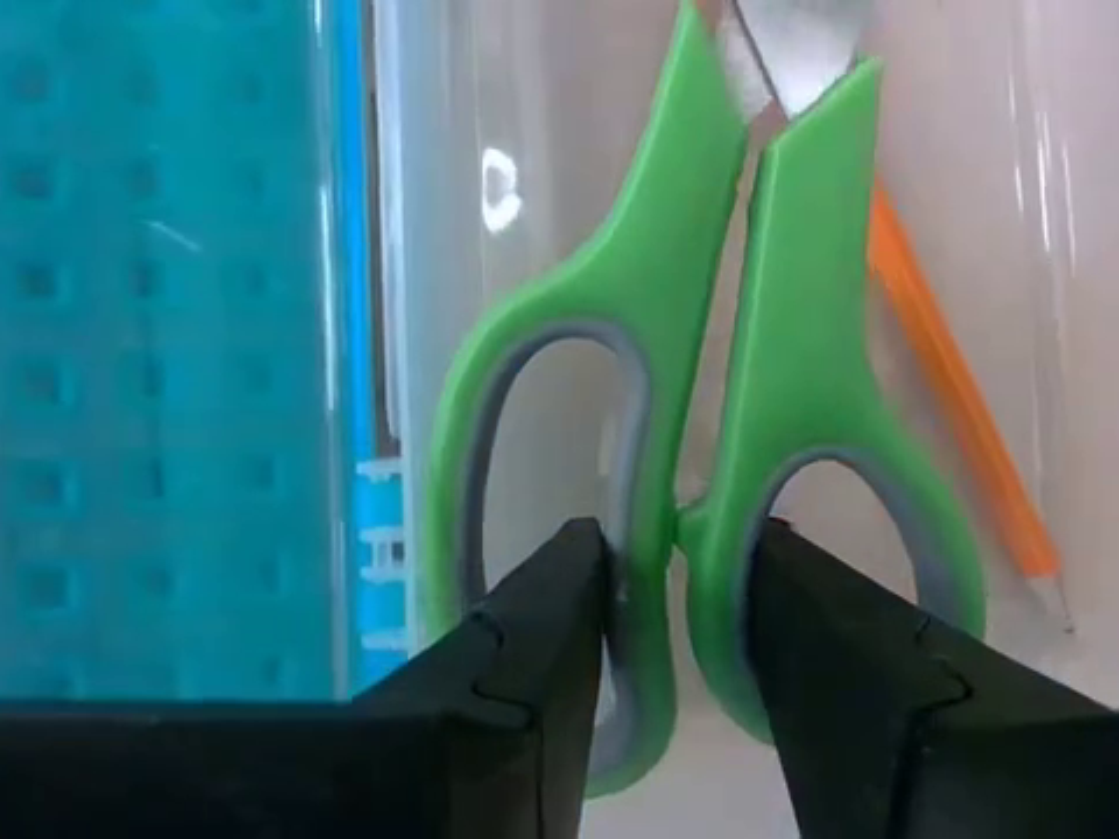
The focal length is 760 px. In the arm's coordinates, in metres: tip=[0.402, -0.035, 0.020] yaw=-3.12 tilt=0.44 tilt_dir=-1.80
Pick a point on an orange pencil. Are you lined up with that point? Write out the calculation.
Orange pencil: pixel (963, 399)
Going straight down, the gripper lands at: (688, 557)
Error right in the image ≈ 0.057 m
Error up in the image ≈ 0.026 m
Image right, in the arm's axes = (cos(yaw), sin(yaw)) = (cos(-3.12), sin(-3.12)) = (-1.000, -0.022)
Image up, in the arm's axes = (-sin(yaw), cos(yaw)) = (0.022, -1.000)
Move = error right × image right + error up × image up = 0.057 × (-1.000, -0.022) + 0.026 × (0.022, -1.000) = (-0.056, -0.027) m
New position = tip + move = (0.402, -0.035) + (-0.056, -0.027) = (0.346, -0.062) m
Length of the move = √((-0.056)² + (-0.027)²) = 0.062 m
Lined up (within 0.02 m)? 0.062 ≥ 0.02, so no
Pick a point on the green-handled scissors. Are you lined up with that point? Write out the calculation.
Green-handled scissors: pixel (681, 399)
Going straight down, the gripper lands at: (688, 557)
Error right in the image ≈ -0.004 m
Error up in the image ≈ 0.021 m
Image right, in the arm's axes = (cos(yaw), sin(yaw)) = (cos(-3.12), sin(-3.12)) = (-1.000, -0.022)
Image up, in the arm's axes = (-sin(yaw), cos(yaw)) = (0.022, -1.000)
Move = error right × image right + error up × image up = -0.004 × (-1.000, -0.022) + 0.021 × (0.022, -1.000) = (0.004, -0.021) m
New position = tip + move = (0.402, -0.035) + (0.004, -0.021) = (0.406, -0.056) m
Length of the move = √(0.004² + (-0.021)²) = 0.021 m
Lined up (within 0.02 m)? 0.021 ≥ 0.02, so no
